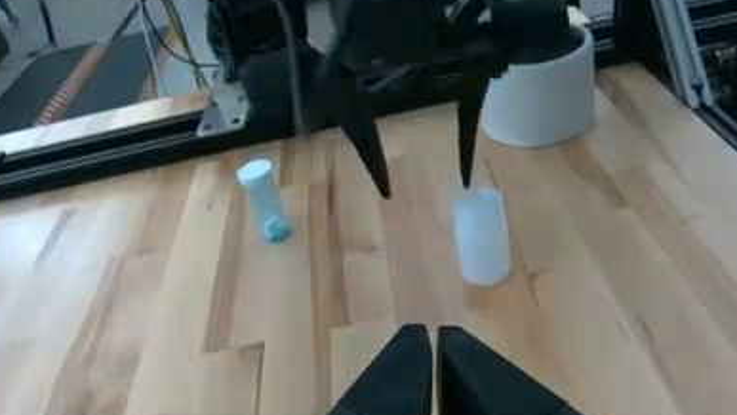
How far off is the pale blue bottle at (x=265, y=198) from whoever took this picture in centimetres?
about 46.5 cm
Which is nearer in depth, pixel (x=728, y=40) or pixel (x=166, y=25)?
pixel (x=728, y=40)
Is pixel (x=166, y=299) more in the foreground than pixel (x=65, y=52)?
yes
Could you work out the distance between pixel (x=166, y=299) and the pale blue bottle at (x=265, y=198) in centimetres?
about 10.5 cm
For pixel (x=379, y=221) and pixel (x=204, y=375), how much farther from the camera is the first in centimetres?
about 9.3 cm
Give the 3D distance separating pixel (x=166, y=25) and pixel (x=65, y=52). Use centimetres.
about 311.2 cm
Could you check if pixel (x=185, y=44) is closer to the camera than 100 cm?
no
